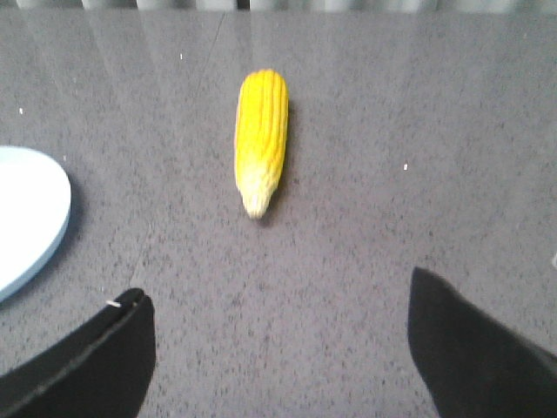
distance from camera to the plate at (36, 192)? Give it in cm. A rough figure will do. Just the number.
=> 39
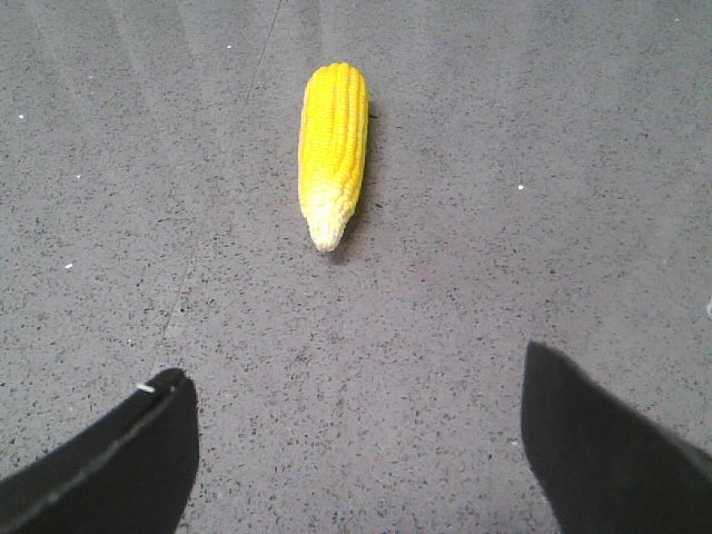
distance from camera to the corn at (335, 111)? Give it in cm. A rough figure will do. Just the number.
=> 39
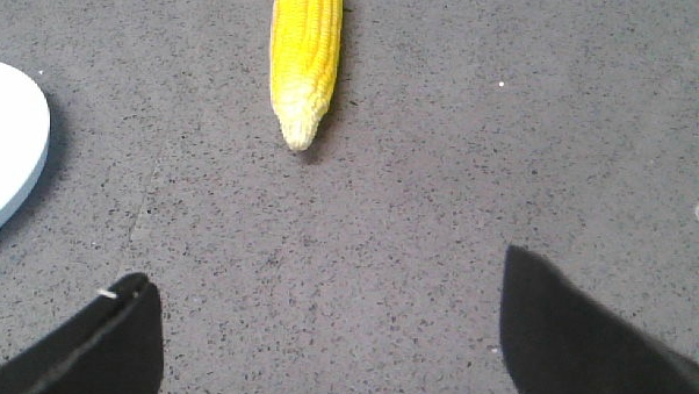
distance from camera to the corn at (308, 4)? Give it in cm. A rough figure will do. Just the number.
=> 40
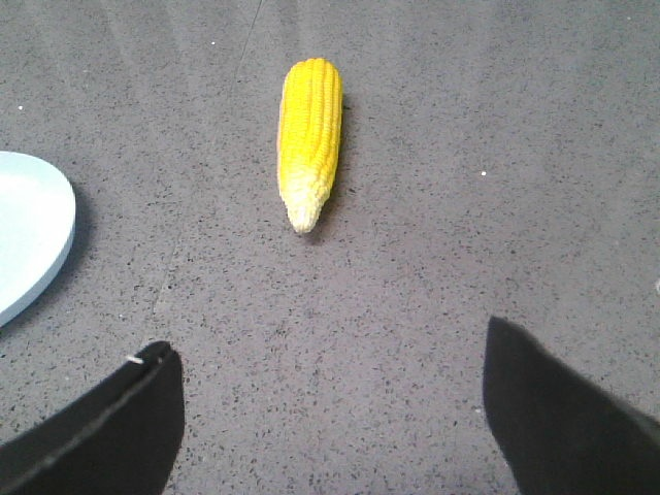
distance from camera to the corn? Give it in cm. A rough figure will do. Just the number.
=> 39
